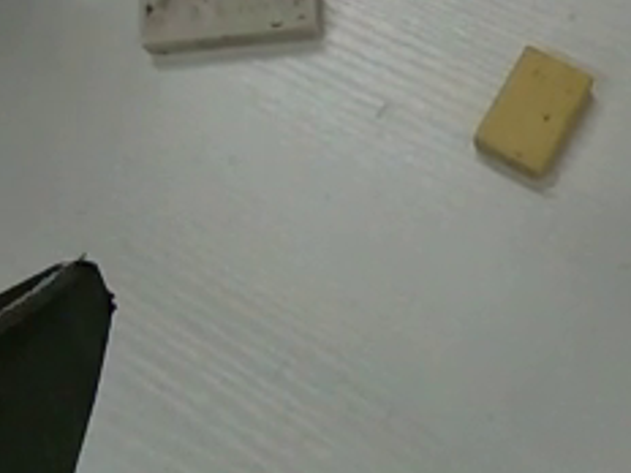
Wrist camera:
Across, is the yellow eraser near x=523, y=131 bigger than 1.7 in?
no

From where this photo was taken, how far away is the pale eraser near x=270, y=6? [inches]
12.5 in

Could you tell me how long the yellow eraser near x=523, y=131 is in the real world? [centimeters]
3.4 cm

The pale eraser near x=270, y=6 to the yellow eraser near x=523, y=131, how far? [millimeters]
84 mm

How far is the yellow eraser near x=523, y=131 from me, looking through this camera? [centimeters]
30.0 cm

